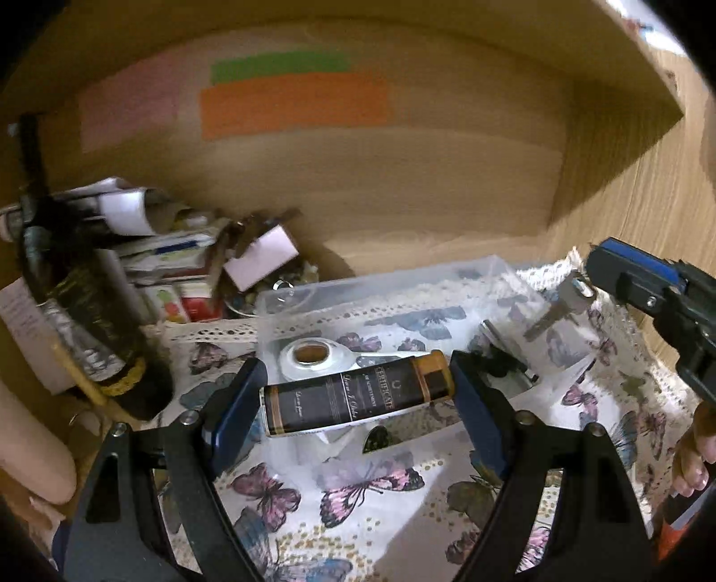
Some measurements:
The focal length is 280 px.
Q: Find the depth of the butterfly-print cloth located at [367, 484].
A: 168 millimetres
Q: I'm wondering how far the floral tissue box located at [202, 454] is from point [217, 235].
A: I'd need a view that shows the floral tissue box, and this one doesn't.
Q: i need the depth for point [171, 268]
A: 189 millimetres
Q: Depth estimate for point [247, 326], please.
A: 254 millimetres
